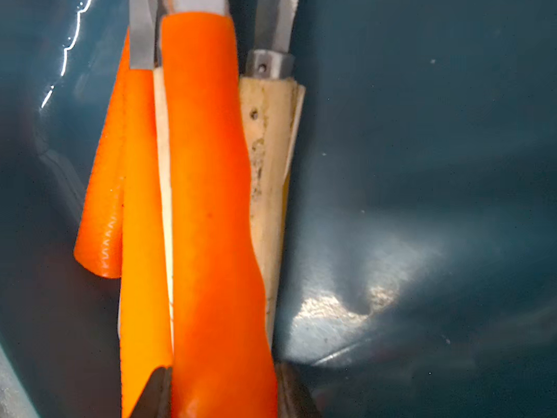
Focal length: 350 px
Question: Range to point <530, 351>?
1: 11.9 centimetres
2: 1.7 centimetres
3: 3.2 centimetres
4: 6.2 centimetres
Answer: 1

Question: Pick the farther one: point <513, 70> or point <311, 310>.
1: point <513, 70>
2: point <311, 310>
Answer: 2

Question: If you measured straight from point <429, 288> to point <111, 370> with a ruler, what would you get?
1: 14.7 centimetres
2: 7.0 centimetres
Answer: 1

